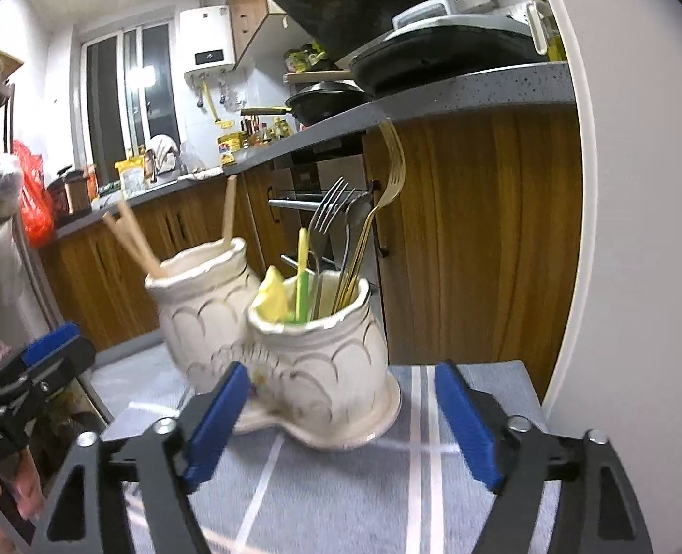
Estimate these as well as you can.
### Check the photo: how much farther is pixel 275,69 than pixel 365,72, in cm? Round it. Digits only.
119

### Check the photo: how much farther is pixel 556,240 than pixel 583,357, in cm? Round it. Digits only.
9

### Check the photo: how much farther is pixel 93,310 than pixel 322,313, in cm? Round it. Digits only.
93

### Distance of pixel 228,268 from the lens, in cm? Round it. Digits only.
19

